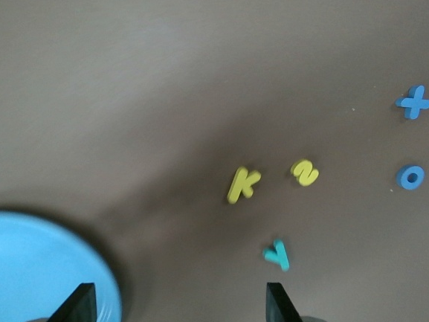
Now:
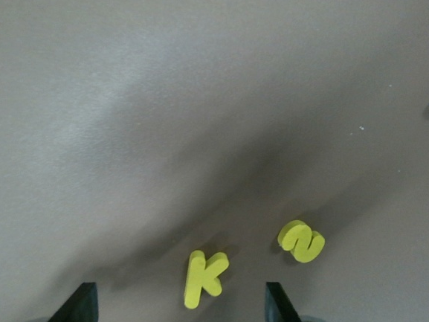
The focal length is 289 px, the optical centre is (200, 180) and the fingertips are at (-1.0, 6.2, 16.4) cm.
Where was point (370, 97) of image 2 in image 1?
[362, 91]
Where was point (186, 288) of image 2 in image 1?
[231, 189]
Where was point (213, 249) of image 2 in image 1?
[252, 167]
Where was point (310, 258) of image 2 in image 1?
[308, 183]
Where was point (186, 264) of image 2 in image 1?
[234, 173]
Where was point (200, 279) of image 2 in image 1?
[241, 184]
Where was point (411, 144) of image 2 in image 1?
[380, 124]
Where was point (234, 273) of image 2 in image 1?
[261, 186]
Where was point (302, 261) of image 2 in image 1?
[303, 185]
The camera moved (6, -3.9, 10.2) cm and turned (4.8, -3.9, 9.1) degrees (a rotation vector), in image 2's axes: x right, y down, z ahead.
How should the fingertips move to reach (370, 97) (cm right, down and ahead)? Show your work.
Same point in image 1: (362, 91)
Lens distortion: small, but there's too little parallax to triangulate reliably
Estimated depth ~ 16.1 cm
Right of the camera ~ 9.6 cm
Down from the camera ~ -4.7 cm
Offset = (right, down, depth) - fingertips = (9.6, -4.7, 16.1) - (-1.0, 6.2, 16.4) = (10.6, -10.9, -0.3) cm
Would the fingertips close on that exact spot? no
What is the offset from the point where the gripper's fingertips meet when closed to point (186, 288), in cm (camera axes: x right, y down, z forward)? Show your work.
Same point in image 1: (231, 189)
Lens distortion: small
With the camera's turn undone = (231, 189) rotated by (-4.8, 3.9, -9.1) degrees = (254, 207)
Parallax in y = 207 - 288 = -81 px
Pixels from centre = 207 - 180 = 27 px
Depth = (focal length * move down - pixels from centre * move ahead) / parallax = (289 * (-3.9) - 27 * 10.2) / (-81) = (-1127.1 - 275.4) / (-81) = -1402.5 / (-81) = 17.3 cm
Right of the camera = (x - centre x) * depth / focal length = (186 - 200) * 17.3 / 289 = -0.8 cm
Down from the camera = (y - centre y) * depth / focal length = (288 - 180) * 17.3 / 289 = 6.5 cm
Offset = (right, down, depth) - fingertips = (-0.8, 6.5, 17.3) - (-1.0, 6.2, 16.4) = (0.2, 0.3, 0.9) cm
Would the fingertips close on that exact spot? maybe
